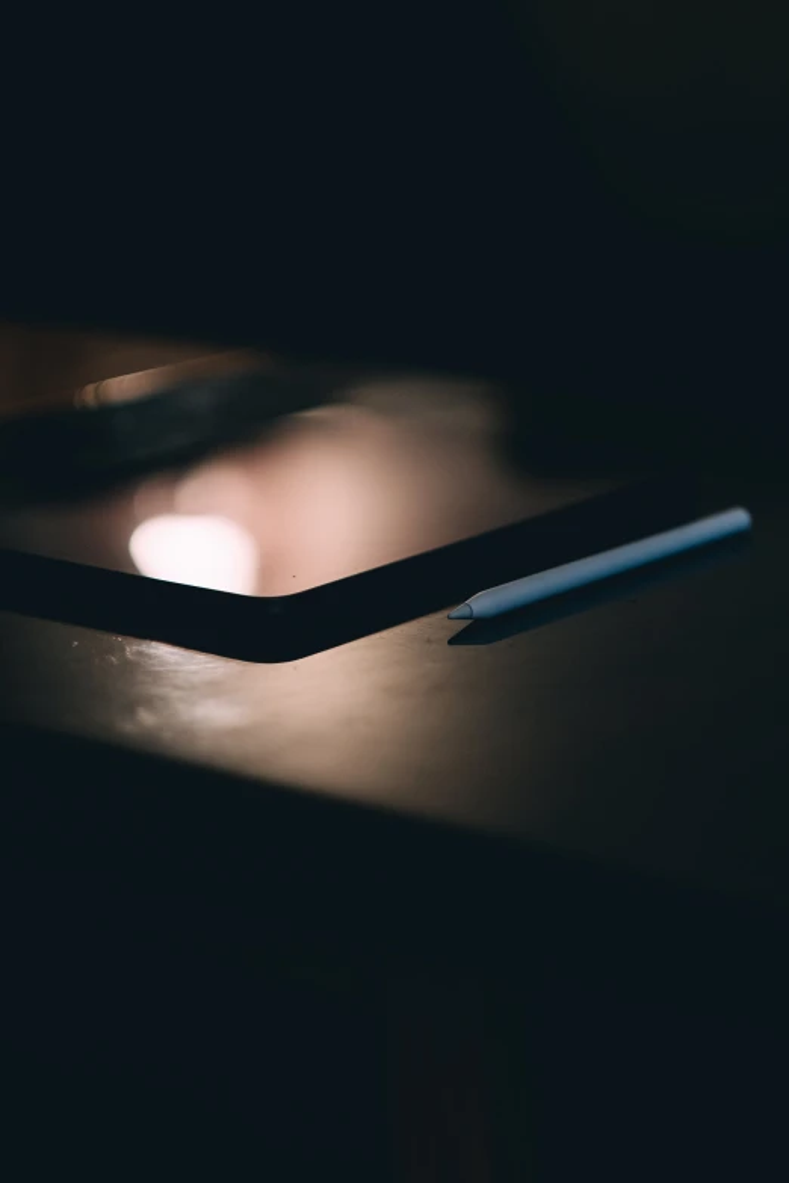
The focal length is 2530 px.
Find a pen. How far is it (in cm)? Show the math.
Location: (600, 567)
Edges: (449, 618), (748, 515)
Apparent size = √((748 − 449)² + (618 − 515)²) = 316 px
True size ≈ 11.5 cm
Distance from the camera = focal length × true size / apparent size = 2530 × 11.5 / 316 = 92.1 cm
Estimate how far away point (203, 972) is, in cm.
87.3
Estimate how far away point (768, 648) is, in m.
0.86
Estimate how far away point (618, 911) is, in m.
0.71
